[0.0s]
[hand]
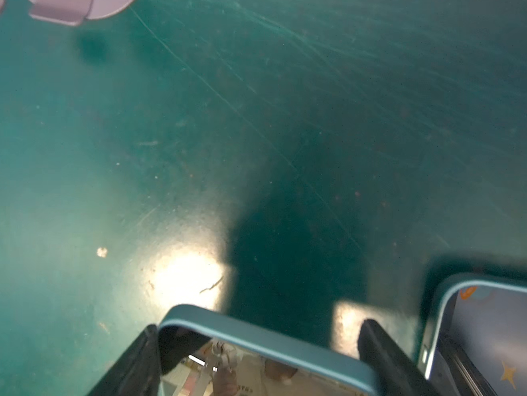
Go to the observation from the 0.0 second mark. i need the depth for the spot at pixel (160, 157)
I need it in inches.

It's 4.8 inches away.

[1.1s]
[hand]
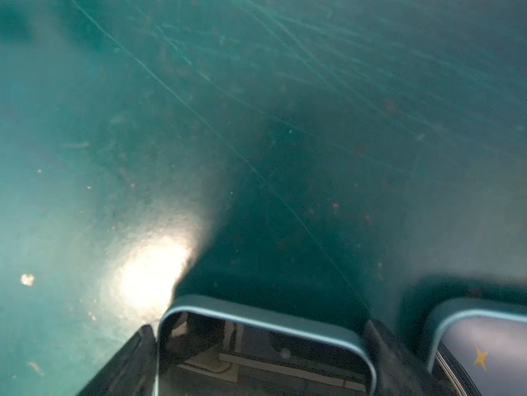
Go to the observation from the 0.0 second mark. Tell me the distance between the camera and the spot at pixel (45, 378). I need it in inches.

The camera is 6.2 inches from the spot at pixel (45, 378).

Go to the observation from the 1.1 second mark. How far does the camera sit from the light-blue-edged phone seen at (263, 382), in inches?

Around 3.6 inches.

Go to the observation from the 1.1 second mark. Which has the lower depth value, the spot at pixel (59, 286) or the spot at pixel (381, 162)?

I'd say the spot at pixel (381, 162).

